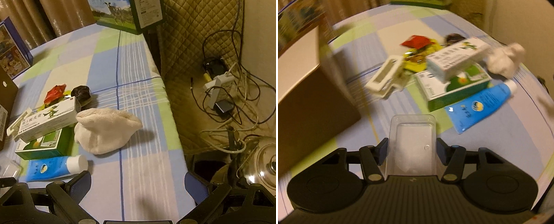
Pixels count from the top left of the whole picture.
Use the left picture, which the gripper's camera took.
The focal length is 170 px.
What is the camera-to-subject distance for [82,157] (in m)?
0.244

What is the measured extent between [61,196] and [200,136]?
587 mm

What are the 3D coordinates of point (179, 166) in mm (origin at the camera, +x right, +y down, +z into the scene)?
(58, 74, 227)

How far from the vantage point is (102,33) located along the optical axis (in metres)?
0.566

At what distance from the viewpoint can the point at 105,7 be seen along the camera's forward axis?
0.512 metres

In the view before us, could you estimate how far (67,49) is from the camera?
1.825 feet

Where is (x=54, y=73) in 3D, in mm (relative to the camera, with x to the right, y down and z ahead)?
(-253, -123, 473)

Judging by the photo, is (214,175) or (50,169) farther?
(214,175)

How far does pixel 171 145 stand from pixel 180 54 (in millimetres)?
581

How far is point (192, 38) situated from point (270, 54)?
335 millimetres

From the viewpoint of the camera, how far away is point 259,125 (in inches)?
21.86

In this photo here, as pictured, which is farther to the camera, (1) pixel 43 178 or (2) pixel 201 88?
(2) pixel 201 88

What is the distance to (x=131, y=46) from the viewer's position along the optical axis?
0.457 meters

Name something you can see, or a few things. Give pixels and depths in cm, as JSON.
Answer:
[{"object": "steel kettle", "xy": [274, 169], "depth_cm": 30.5}, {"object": "milk carton box", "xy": [124, 2], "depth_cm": 42.5}, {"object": "green box", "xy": [46, 144], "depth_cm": 26.3}, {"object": "red packet", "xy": [55, 92], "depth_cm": 36.2}, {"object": "blue tube", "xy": [57, 167], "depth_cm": 24.3}, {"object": "white carton", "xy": [47, 120], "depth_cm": 26.5}]

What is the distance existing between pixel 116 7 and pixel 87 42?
0.521ft

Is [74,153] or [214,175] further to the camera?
[214,175]

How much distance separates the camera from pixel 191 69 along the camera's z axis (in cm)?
77.3

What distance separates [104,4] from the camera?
499mm
